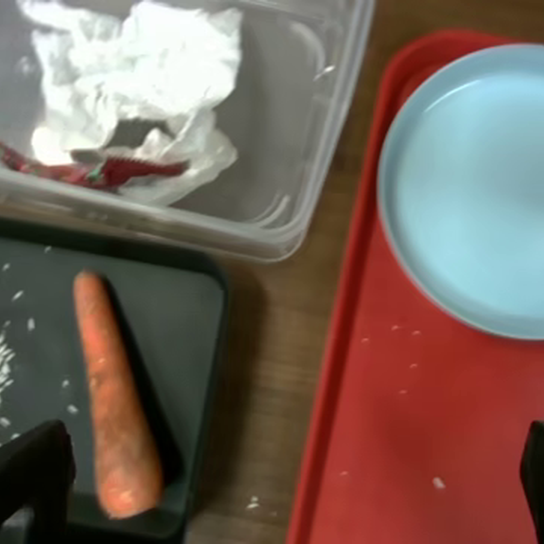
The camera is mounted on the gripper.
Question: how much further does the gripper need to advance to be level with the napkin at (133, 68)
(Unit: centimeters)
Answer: The napkin at (133, 68) is 25.7 cm ahead.

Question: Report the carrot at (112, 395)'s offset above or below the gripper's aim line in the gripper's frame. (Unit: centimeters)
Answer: The gripper should go 11.4 cm down.

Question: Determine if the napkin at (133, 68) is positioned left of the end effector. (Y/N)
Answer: Y

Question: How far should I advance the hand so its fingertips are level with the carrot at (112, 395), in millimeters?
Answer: Around 150 mm forward.

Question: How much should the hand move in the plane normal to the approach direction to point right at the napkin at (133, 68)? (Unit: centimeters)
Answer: Shift 10.4 cm left and 5.3 cm up.

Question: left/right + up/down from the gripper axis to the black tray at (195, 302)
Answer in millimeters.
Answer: Go 67 mm left and 83 mm down.

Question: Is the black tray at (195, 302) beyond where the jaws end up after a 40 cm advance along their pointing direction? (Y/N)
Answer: N

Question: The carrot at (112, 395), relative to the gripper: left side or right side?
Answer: Left, I think.

